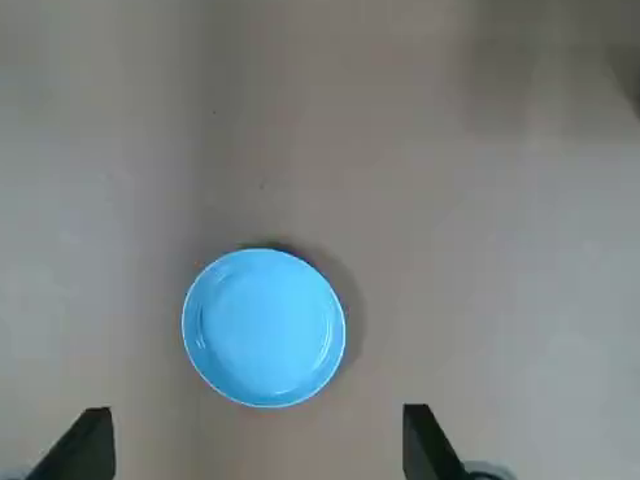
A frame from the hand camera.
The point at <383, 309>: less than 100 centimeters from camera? Yes.
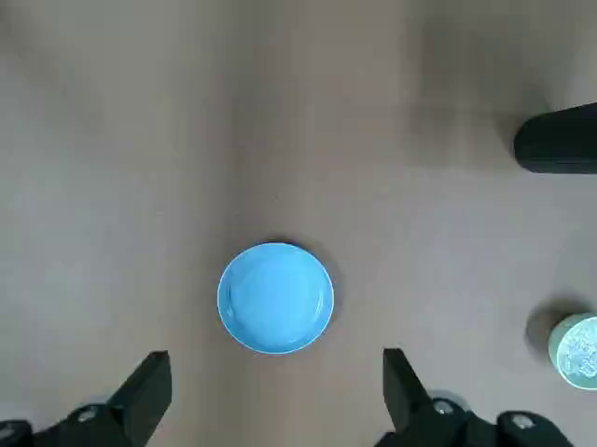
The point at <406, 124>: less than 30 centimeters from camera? No.
